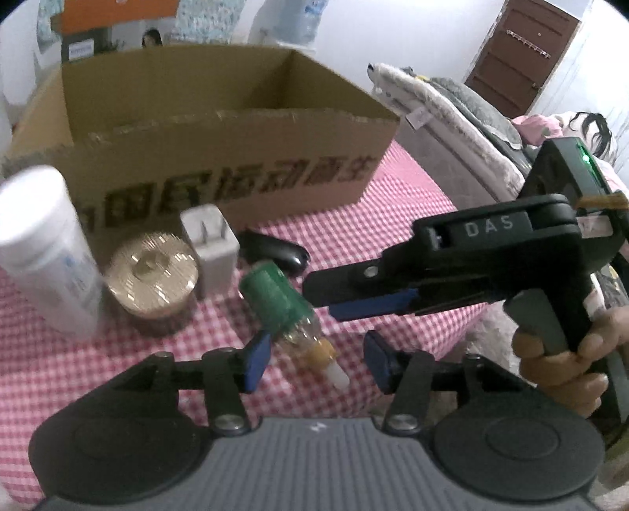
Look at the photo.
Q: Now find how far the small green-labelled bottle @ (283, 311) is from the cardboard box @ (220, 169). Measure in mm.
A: Approximately 103 mm
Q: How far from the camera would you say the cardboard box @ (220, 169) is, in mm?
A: Approximately 182 mm
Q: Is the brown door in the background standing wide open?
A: No, the door looks closed.
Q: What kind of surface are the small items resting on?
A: They are resting on a pink and white checked cloth.
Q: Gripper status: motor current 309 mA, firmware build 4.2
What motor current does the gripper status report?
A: The reported motor current is 309 mA.
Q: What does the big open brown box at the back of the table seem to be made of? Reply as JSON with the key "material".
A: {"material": "cardboard"}
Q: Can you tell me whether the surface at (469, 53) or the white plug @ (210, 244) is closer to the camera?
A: The white plug @ (210, 244)
